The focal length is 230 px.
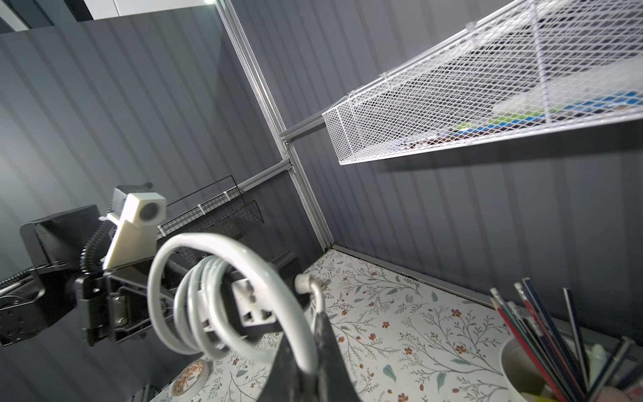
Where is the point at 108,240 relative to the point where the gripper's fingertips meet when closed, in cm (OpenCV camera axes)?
(-22.1, -0.7, 14.8)

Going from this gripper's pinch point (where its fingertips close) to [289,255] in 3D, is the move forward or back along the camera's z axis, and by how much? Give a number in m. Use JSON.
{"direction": "forward", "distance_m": 0.085}

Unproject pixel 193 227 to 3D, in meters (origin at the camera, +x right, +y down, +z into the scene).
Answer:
(-0.383, 0.091, 0.729)

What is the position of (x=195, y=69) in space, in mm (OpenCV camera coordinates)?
(-382, -393, 741)

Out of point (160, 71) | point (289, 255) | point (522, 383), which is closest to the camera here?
point (289, 255)

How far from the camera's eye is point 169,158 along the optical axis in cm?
70.3

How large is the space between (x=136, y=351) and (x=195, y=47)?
903mm

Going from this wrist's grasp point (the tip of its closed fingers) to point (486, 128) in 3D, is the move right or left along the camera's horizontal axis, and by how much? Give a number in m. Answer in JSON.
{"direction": "right", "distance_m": 0.200}

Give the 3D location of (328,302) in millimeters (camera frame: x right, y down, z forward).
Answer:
(50, 285, 657)

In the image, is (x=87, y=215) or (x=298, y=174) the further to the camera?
(x=298, y=174)

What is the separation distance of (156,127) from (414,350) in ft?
2.824

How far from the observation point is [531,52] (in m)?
0.232

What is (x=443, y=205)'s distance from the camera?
1.539 feet

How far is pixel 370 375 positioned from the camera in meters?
0.431

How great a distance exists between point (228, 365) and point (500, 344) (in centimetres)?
62.3

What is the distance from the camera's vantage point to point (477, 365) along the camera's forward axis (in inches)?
14.61

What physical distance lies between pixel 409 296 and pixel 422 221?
0.174 m

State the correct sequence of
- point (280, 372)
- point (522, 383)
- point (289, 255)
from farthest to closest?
point (522, 383) → point (289, 255) → point (280, 372)

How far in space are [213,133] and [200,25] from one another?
1.100 feet

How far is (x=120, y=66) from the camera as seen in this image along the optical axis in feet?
2.118

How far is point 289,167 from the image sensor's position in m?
0.888

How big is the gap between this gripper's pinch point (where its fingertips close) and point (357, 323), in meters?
0.518

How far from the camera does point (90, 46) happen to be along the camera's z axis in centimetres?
61.5

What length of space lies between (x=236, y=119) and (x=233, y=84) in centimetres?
11.4

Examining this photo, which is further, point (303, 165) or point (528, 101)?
point (303, 165)

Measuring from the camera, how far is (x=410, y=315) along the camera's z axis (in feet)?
1.654

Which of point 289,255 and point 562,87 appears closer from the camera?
point 289,255
